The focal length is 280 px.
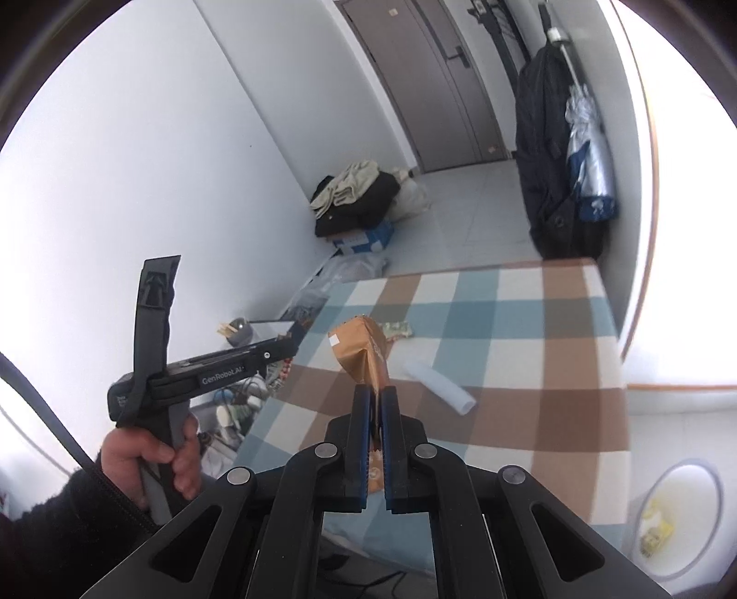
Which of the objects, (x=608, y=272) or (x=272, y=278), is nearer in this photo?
(x=608, y=272)

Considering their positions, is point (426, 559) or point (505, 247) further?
point (505, 247)

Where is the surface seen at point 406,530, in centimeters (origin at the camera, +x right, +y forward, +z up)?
(2.7, 19.7, -18.3)

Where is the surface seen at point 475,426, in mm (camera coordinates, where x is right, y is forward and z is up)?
(95, 245, -101)

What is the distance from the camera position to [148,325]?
0.148 metres

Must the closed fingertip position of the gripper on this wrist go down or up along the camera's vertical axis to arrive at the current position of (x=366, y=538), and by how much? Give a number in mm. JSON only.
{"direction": "down", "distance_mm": 162}

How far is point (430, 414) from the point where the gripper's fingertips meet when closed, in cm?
16.8

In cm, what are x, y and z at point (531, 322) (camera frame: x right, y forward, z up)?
(18.2, 29.6, -0.3)

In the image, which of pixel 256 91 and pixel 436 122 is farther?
pixel 436 122

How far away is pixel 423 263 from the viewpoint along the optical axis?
4.233 ft

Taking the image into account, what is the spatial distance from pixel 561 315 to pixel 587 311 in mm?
34

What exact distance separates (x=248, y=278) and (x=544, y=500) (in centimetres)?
129.4

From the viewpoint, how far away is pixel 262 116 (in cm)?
111.5

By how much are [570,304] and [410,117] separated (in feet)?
8.308

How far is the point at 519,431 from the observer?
21.9 centimetres

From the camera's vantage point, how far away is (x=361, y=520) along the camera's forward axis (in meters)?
0.218

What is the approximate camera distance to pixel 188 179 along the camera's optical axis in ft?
2.863

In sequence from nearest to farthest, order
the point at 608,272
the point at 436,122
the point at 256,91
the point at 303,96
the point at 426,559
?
the point at 426,559, the point at 608,272, the point at 256,91, the point at 303,96, the point at 436,122

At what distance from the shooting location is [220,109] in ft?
2.978

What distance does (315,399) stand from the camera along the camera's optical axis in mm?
356

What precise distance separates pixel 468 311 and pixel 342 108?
1996 mm

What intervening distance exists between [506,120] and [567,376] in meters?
2.425

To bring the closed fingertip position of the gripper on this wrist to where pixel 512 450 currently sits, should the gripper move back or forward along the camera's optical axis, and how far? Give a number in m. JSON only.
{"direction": "forward", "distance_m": 0.082}

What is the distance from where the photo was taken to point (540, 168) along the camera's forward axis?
386 mm

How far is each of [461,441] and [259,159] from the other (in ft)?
4.658

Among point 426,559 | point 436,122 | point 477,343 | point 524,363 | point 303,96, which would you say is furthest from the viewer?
point 436,122

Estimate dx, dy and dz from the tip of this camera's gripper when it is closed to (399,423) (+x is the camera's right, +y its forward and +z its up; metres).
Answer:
(0.007, -0.041, 0.003)
